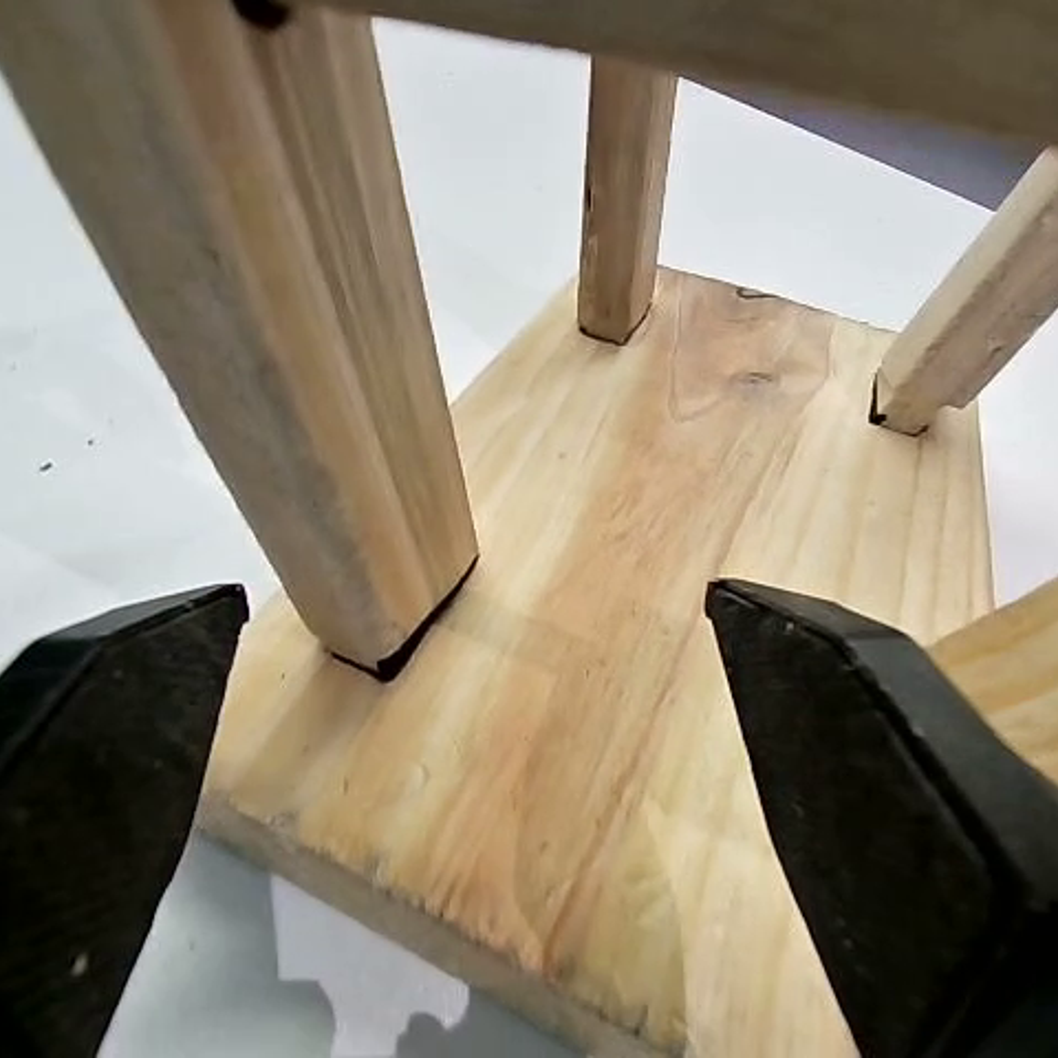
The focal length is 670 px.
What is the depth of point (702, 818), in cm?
11.8
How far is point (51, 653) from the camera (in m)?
0.067
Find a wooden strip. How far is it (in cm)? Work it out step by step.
Location: (320, 463)
Edges: (151, 346), (405, 212)
Span in the image = sqrt((405 - 151)^2 + (346 - 212)^2) = 287 px
Actual span: about 3.6 cm
Depth = focal length * actual span / span in the image = 670 * 3.6 / 287 = 8.4 cm
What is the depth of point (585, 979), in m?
0.102
